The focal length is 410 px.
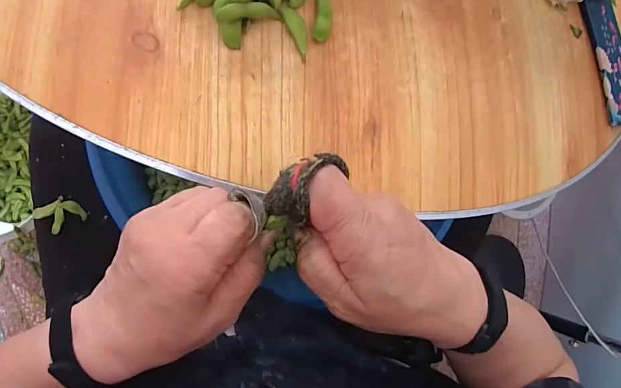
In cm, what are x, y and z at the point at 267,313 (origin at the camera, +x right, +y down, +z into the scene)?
(-3.4, 10.1, 33.5)

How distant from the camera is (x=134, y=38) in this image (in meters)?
0.236

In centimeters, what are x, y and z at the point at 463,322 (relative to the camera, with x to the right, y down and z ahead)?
(9.3, 7.4, 22.5)

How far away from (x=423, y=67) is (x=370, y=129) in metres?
0.071

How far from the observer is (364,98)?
28.4cm

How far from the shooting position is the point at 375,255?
0.651 ft

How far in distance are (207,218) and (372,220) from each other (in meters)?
0.081

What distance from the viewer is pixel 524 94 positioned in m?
0.333

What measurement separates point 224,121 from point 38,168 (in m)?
0.273

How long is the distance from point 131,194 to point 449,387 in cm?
33.0

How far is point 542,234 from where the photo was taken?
1.317 meters

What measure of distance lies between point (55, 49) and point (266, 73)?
5.62 inches

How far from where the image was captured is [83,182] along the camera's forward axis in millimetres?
376

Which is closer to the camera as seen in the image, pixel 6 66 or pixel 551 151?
pixel 6 66

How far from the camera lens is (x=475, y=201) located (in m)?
0.313

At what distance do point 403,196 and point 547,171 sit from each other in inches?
6.54

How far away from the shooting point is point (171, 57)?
24.4 centimetres

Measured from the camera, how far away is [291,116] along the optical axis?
269mm

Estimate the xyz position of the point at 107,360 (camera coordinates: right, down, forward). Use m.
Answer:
(-0.109, 0.095, 0.197)
